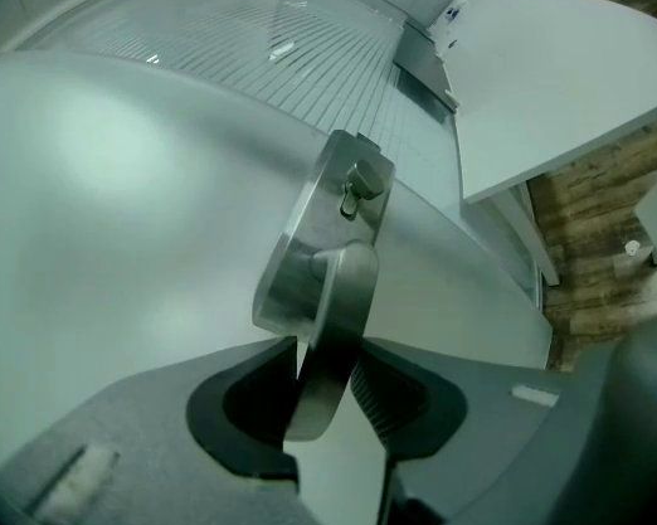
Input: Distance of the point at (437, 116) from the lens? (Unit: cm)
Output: 43.8 cm
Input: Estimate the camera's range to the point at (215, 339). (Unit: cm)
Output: 16.4 cm
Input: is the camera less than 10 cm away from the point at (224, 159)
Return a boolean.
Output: false
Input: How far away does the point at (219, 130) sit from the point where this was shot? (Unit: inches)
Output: 7.4 in
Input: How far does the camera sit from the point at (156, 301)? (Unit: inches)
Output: 5.6 in
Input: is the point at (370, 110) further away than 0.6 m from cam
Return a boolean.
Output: false
